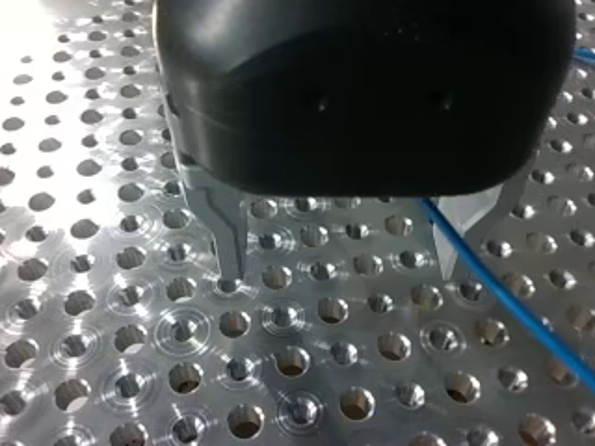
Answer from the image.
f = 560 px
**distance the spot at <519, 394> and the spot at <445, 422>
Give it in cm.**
2.2 cm.

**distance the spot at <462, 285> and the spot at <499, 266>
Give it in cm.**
1.4 cm.

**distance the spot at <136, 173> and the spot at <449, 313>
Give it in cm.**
11.5 cm.

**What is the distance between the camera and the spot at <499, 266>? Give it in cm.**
17.5 cm.

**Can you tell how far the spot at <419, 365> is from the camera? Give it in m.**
0.152 m.

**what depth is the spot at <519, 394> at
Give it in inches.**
5.8 in.

